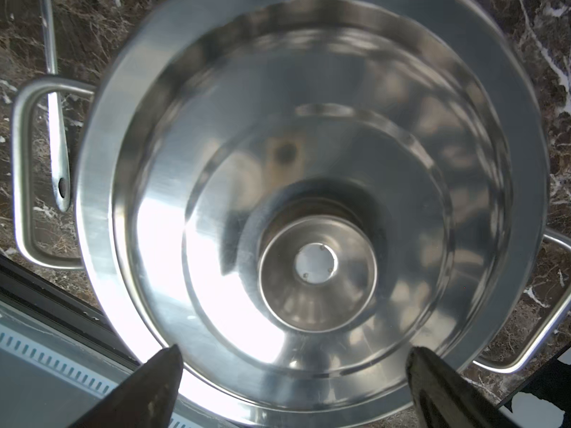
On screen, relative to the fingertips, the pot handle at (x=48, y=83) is higher.
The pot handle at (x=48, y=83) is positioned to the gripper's left.
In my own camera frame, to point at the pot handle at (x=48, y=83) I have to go up.
